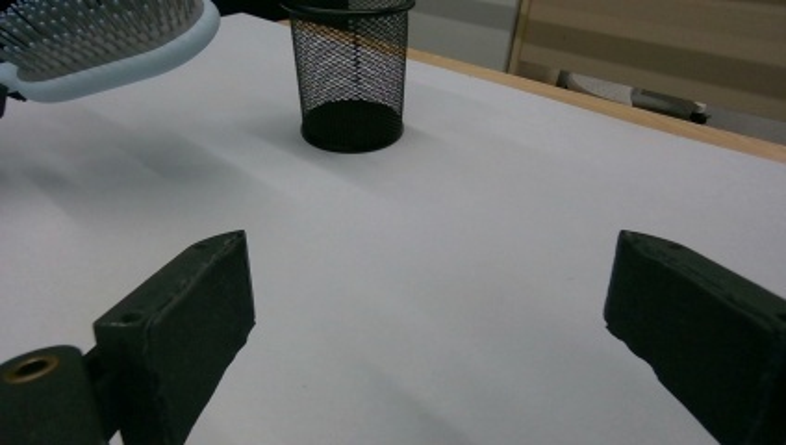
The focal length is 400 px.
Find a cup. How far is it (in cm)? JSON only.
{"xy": [354, 78], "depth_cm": 26.6}
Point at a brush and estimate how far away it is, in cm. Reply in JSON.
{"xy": [95, 41], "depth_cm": 21.6}
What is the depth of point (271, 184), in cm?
26.6
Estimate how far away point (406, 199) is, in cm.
25.7
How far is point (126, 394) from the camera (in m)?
0.06
